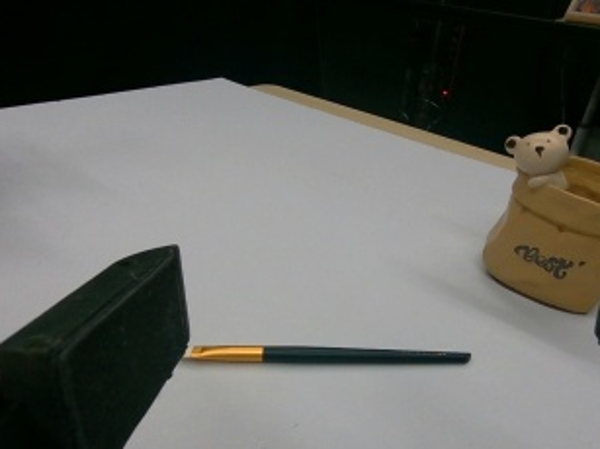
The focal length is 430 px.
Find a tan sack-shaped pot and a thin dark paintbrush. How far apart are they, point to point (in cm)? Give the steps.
Tan sack-shaped pot: pixel (573, 239), depth: about 23.8 cm
Thin dark paintbrush: pixel (333, 352), depth: about 21.8 cm
Offset across the image: about 14.6 cm
Depth offset = 23.8 - 21.8 = 2.0 cm
Total distance = sqrt(offset across the image^2 + depth offset^2) = sqrt(14.6^2 + 2.0^2) = 14.7 cm
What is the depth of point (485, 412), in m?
0.201
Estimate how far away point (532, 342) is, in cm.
24.2
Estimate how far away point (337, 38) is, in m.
1.566
